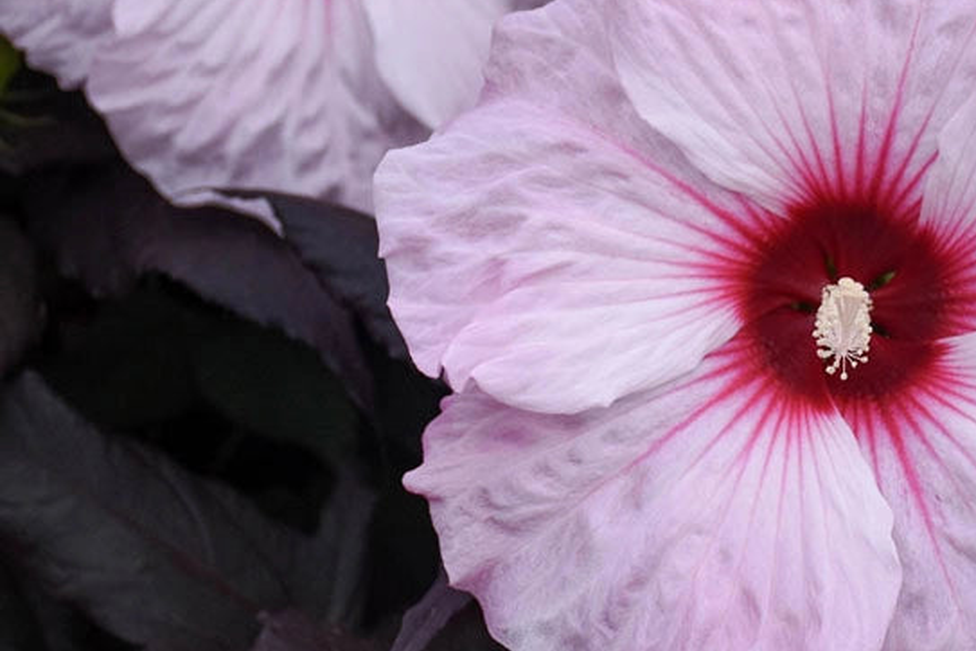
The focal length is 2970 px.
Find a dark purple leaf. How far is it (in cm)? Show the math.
Location: (189, 254)
Edges: (27, 186), (358, 344)
Size in pixels = √((358 − 27)² + (344 − 186)²) = 367 px
Real size ≈ 7.9 cm
Distance = focal length × real size / size in pixels = 2970 × 7.9 / 367 = 63.9 cm
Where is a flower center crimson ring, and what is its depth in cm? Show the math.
Location: (851, 299)
Edges: (746, 324), (962, 274)
Size in pixels = √((962 − 746)² + (324 − 274)²) = 222 px
Real size ≈ 4.4 cm
Distance = focal length × real size / size in pixels = 2970 × 4.4 / 222 = 58.9 cm
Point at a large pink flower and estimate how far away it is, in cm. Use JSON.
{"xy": [851, 328], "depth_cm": 57.3}
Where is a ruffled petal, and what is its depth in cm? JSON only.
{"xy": [824, 20], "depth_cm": 56.0}
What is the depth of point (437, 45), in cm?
65.5
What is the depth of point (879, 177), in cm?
58.1
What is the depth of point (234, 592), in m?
0.646
